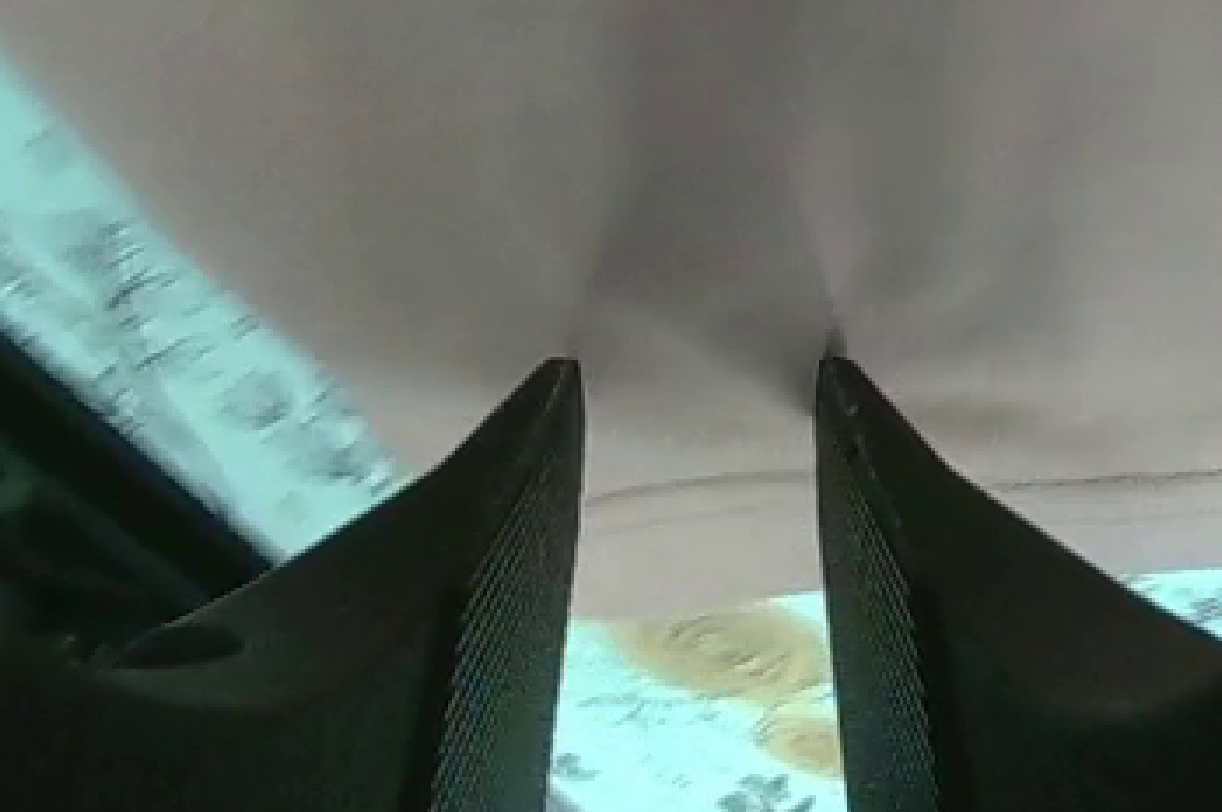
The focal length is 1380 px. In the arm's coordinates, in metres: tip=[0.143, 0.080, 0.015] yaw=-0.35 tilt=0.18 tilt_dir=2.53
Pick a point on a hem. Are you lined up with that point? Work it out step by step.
Hem: pixel (709, 547)
Spot straight below the gripper: (706, 335)
Error right in the picture ≈ 0.000 m
Error up in the picture ≈ -0.047 m
Picture right, in the arm's axes = (cos(yaw), sin(yaw)) = (cos(-0.35), sin(-0.35)) = (0.939, -0.343)
Picture up, in the arm's axes = (-sin(yaw), cos(yaw)) = (0.343, 0.939)
Move = error right × picture right + error up × picture up = 0.000 × (0.939, -0.343) + (-0.047) × (0.343, 0.939) = (-0.016, -0.044) m
Goal = tip + move = (0.143, 0.080) + (-0.016, -0.044) = (0.127, 0.036) m
Distance to move = √((-0.016)² + (-0.044)²) = 0.047 m
Lined up (within 0.02 m)? 0.047 ≥ 0.02, so no
